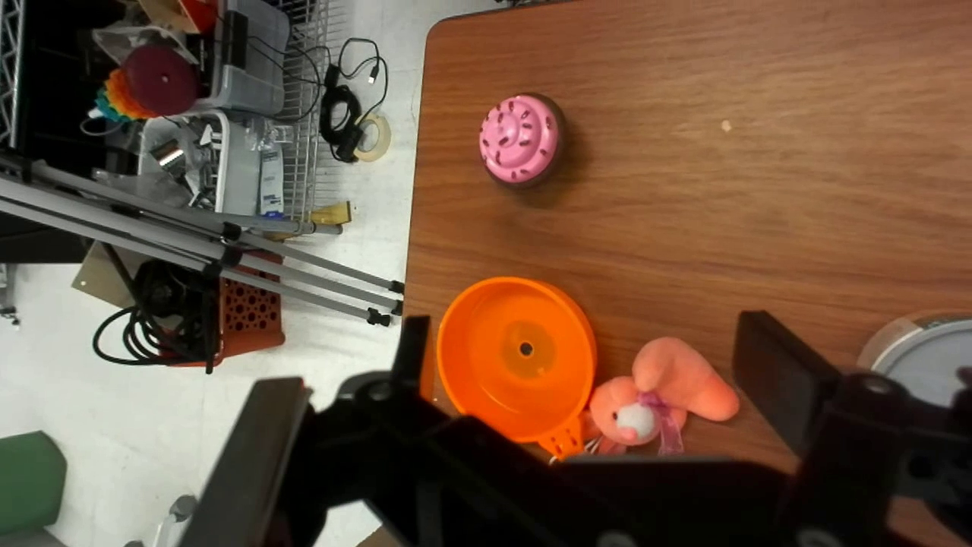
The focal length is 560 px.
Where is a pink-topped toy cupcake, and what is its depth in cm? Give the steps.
Location: (521, 140)
Opposite edges: (518, 185), (522, 94)
Apparent size = sqrt((522 - 518)**2 + (185 - 94)**2) = 91 px
Physical size ~ 4.6 cm
Distance from the camera = focal length * physical size / apparent size = 560 * 4.6 / 91 = 28.3 cm
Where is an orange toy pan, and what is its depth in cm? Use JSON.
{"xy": [515, 358], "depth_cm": 31.5}
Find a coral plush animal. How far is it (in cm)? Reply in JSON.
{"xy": [679, 381], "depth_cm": 25.7}
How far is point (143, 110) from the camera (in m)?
1.183
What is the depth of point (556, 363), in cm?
30.3
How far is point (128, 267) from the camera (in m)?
1.426
